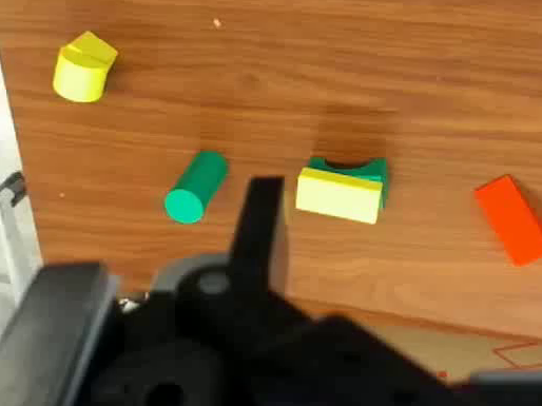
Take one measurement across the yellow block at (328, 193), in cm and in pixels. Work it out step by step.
Real size: about 6.3 cm
Endpoints: (296, 186), (380, 204)
Size in the image = sqrt((380 - 296)^2 + (204 - 186)^2) = 86 px
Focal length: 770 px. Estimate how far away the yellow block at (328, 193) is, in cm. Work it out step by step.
Depth = focal length * real size / size in the image = 770 * 6.3 / 86 = 56.4 cm
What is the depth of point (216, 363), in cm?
10.8
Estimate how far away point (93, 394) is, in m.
0.096
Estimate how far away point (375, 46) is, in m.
0.552
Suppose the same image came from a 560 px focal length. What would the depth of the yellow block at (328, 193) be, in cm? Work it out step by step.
Depth = focal length * real size / size in the image = 560 * 6.3 / 86 = 41.0 cm
